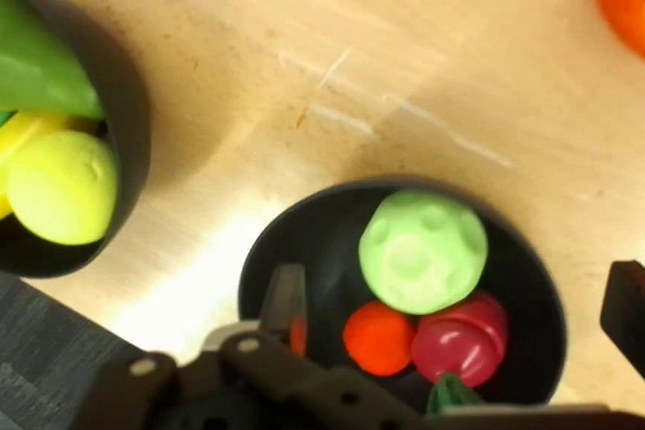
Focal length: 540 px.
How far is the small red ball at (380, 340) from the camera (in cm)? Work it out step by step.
Physical size ≈ 4.2 cm
Opposite edges: (346, 323), (411, 356)
Size in pixels = √((411 − 346)² + (356 − 323)²) = 73 px
Depth = focal length × physical size / size in pixels = 540 × 4.2 / 73 = 31.1 cm
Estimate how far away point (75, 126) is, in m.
0.305
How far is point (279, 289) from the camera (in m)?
0.139
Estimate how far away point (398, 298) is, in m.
0.268
